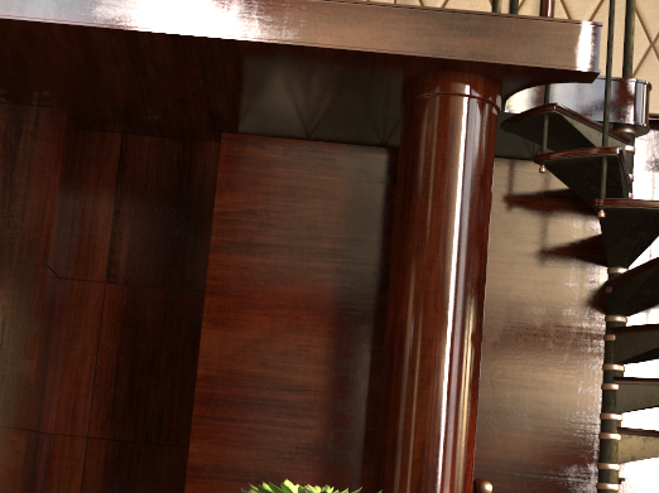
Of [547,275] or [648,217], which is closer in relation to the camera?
[648,217]

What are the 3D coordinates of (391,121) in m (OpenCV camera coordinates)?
(0.22, -0.45, 4.11)

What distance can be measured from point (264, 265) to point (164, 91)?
0.73 m

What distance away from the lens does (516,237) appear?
391 centimetres

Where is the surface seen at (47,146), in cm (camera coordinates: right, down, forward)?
(-106, -38, 421)

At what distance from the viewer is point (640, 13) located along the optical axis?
4.72 m

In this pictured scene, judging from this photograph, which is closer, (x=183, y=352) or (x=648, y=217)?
(x=648, y=217)

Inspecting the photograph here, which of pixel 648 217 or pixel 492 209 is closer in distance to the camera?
pixel 648 217

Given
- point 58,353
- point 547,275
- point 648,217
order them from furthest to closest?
point 58,353 → point 547,275 → point 648,217

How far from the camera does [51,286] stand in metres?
4.19

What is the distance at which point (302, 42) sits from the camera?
3.50 metres

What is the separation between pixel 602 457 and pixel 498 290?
66 centimetres

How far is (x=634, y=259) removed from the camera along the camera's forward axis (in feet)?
12.6

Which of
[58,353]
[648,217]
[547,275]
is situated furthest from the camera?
[58,353]

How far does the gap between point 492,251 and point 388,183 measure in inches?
17.0

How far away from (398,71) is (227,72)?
570mm

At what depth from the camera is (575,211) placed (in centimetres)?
394

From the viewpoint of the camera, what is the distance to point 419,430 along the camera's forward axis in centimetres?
337

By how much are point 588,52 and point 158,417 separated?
2042 mm

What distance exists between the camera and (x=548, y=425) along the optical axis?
148 inches

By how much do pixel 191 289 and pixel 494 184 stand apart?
49.1 inches

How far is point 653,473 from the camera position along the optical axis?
12.3ft

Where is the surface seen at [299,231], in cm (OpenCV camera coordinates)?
(-10, -5, 387)
